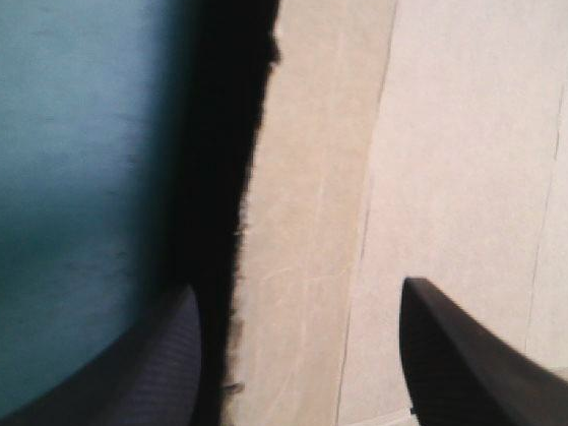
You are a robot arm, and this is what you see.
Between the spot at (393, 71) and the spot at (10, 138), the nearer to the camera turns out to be the spot at (10, 138).
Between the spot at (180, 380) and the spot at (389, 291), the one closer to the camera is the spot at (180, 380).
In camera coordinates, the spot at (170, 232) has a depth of 177 millimetres.
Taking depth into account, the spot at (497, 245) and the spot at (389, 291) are 91 millimetres apart.
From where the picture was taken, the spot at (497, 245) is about 301 millimetres away.
